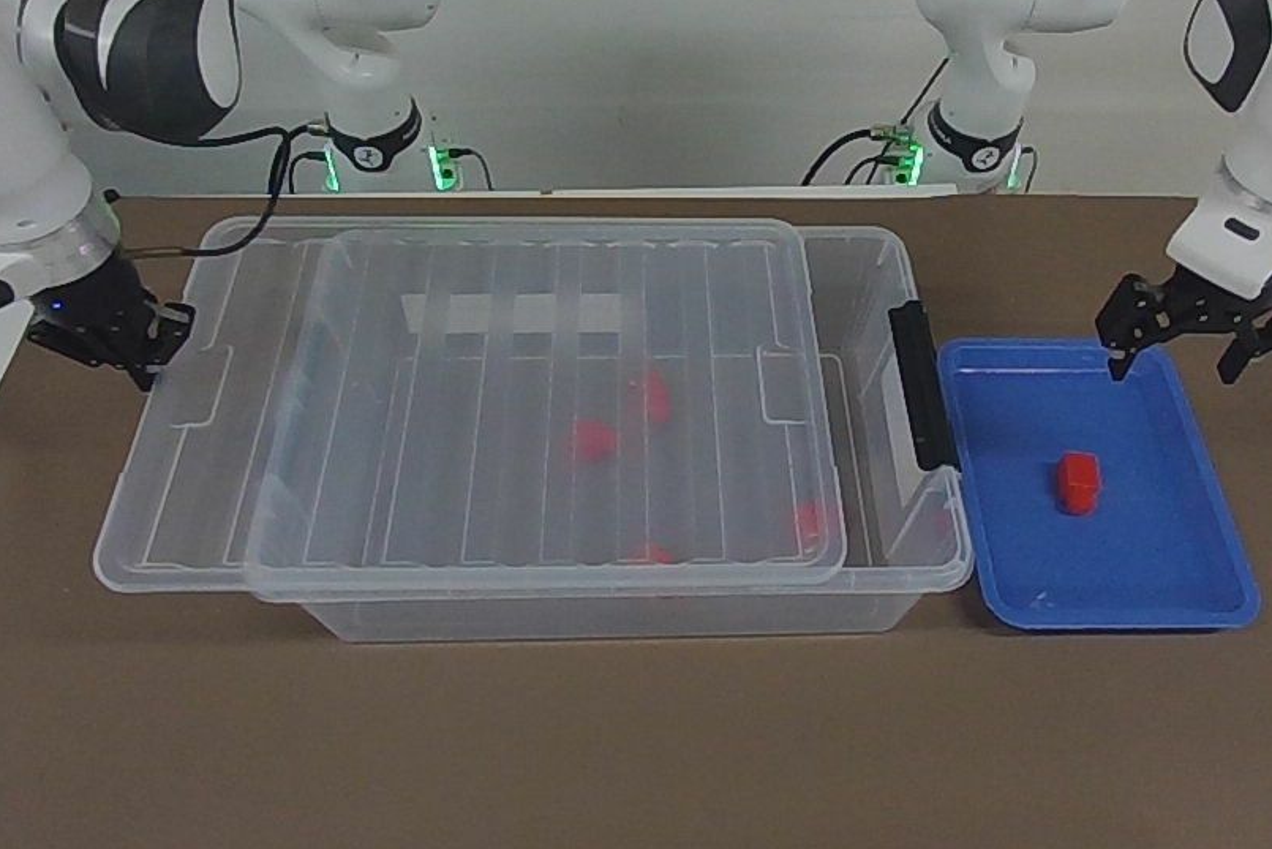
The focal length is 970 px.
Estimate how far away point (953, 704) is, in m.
0.878
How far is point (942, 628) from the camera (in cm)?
91.9
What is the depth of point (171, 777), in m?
0.827
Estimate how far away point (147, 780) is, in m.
0.826
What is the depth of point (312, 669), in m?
0.883
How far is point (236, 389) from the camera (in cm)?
84.3
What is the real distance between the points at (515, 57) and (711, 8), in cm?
36.9
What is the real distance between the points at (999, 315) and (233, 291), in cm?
82.5
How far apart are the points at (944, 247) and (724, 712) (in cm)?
64.1
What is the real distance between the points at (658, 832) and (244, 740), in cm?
37.0
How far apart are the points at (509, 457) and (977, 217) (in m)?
0.724
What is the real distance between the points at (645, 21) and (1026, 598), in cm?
125.2
